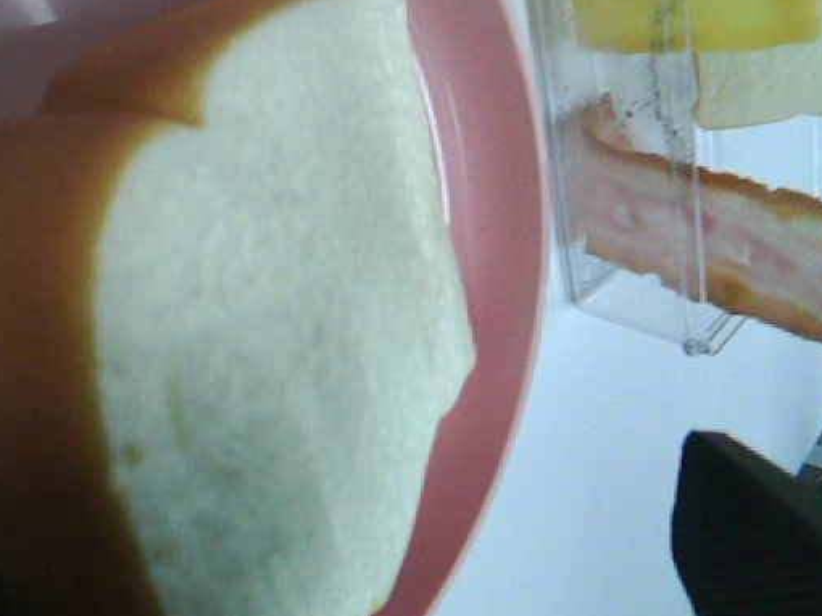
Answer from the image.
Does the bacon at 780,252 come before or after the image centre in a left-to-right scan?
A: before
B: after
B: after
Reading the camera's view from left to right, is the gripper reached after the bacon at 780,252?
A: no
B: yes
A: no
